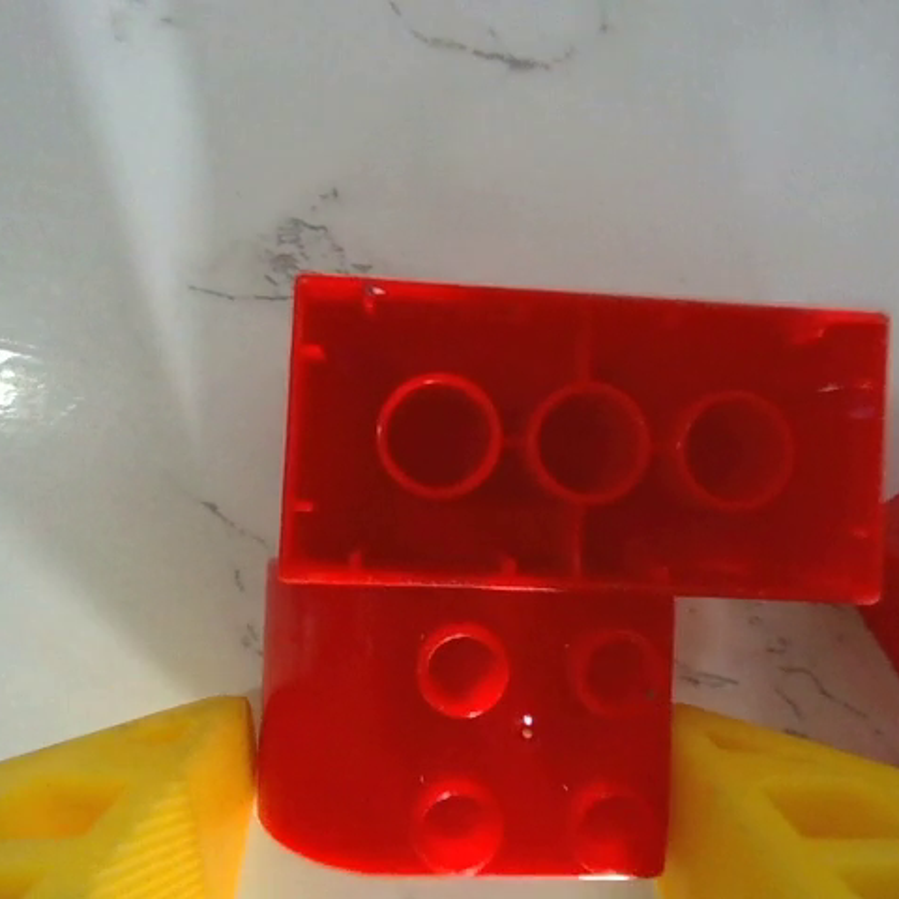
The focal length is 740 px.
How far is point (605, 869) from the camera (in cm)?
7.7
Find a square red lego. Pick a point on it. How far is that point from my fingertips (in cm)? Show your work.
Where the fingertips would meet: pixel (448, 740), depth: about 9.3 cm
Square red lego: pixel (463, 720), depth: about 7.6 cm
Ahead = object depth - fingertip depth = 7.6 - 9.3 = -1.7 cm
Right of the fingertips: about 0.1 cm
Down from the fingertips: about -0.9 cm
Distance = sqrt(ahead^2 + right^2 + down^2) = sqrt((-1.7)^2 + 0.1^2 + (-0.9)^2) = 1.9 cm
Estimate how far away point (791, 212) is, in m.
0.10
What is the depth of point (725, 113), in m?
0.10
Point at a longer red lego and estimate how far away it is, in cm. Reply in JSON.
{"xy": [585, 441], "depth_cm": 7.5}
